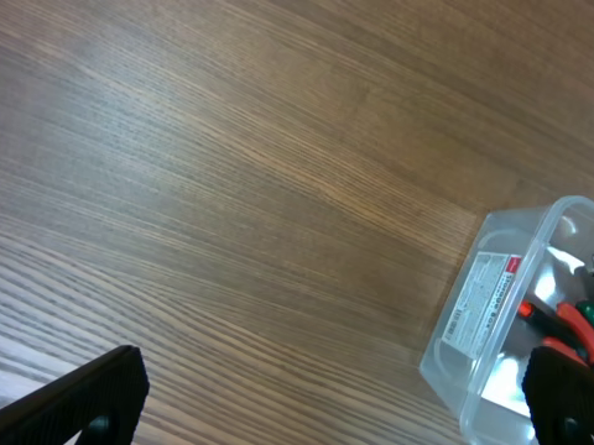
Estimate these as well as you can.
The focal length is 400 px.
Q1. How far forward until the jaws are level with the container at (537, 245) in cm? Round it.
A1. 16cm.

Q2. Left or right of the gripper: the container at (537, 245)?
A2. Right.

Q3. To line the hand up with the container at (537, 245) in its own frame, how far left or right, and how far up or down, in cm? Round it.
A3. Right by 13cm and down by 6cm.

